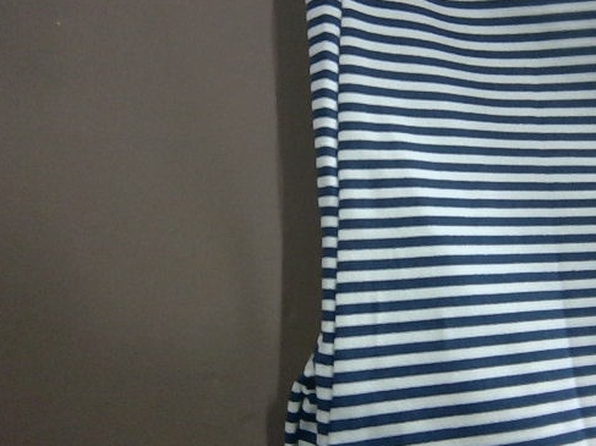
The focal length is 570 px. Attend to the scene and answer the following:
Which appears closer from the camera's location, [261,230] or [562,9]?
[261,230]

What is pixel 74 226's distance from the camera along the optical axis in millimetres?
181

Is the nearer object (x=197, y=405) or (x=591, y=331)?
(x=197, y=405)

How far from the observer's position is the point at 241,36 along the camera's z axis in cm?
20.1

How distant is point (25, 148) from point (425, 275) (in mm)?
136

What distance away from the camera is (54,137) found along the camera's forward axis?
18.5 centimetres

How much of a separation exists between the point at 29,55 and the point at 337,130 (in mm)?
105

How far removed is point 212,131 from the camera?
7.58 inches

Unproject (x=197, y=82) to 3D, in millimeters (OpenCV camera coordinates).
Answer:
(-34, -48, 195)

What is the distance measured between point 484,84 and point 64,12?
15.2cm

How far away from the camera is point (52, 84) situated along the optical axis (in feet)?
0.616

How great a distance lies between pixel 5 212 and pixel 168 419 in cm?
8.2

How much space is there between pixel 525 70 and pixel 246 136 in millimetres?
111

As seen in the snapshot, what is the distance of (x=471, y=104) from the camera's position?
0.685ft

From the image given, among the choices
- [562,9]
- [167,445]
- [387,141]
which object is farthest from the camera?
[562,9]

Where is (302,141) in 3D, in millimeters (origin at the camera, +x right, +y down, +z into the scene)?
(2, -28, 196)

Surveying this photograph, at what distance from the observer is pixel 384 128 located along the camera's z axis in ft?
0.638

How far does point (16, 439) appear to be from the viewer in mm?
167

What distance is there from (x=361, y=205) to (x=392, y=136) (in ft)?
0.089

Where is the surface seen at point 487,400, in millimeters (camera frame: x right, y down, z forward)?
(61, 57, 184)

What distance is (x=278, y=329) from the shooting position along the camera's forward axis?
18.3 cm

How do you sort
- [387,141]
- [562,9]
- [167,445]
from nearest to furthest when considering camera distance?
[167,445] < [387,141] < [562,9]
